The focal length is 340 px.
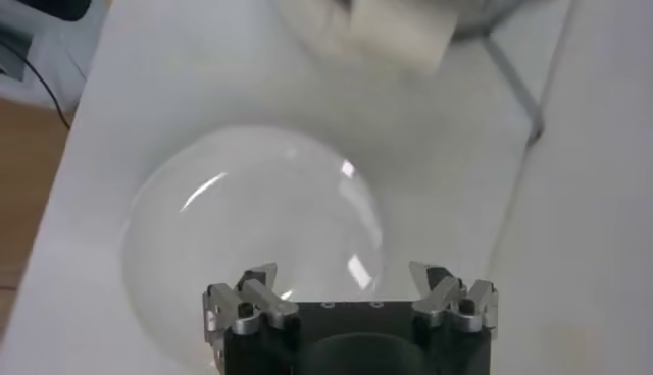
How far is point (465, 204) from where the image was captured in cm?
50.3

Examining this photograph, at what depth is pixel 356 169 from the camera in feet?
1.497

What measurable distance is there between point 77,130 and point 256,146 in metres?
0.196

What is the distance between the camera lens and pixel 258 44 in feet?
1.357

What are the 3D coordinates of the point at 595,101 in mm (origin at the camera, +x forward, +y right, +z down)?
(461, 365, -124)

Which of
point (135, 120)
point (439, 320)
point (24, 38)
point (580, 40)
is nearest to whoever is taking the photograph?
point (439, 320)

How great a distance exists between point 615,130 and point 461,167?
185 millimetres

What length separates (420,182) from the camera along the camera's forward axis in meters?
0.482

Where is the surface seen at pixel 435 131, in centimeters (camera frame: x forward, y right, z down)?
(48.2, 15.0, -8.5)

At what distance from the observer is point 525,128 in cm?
52.0

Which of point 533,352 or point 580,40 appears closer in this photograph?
point 533,352

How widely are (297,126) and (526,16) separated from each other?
393mm

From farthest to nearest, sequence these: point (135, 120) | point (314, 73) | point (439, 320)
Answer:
point (314, 73), point (135, 120), point (439, 320)

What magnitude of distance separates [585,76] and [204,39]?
0.529m

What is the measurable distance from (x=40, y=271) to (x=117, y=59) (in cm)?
25.1

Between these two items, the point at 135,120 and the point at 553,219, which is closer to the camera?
the point at 135,120

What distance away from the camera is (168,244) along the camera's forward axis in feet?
1.301

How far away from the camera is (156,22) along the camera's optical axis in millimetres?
384

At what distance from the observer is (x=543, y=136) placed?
1.701 feet

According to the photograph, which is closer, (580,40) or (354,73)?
(354,73)

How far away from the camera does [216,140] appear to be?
1.319 ft

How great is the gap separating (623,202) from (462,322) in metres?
0.371

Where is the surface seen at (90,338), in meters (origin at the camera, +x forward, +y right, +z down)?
(0.387, -0.277, 0.170)
